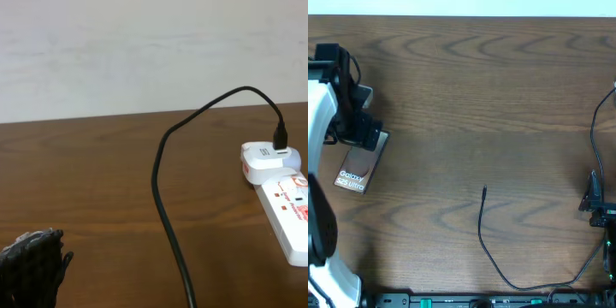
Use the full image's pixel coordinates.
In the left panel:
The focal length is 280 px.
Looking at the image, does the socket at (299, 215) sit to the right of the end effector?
Yes.

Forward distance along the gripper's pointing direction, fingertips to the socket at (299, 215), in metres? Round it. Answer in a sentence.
To be level with the socket at (299, 215), the gripper must still advance 0.17 m.

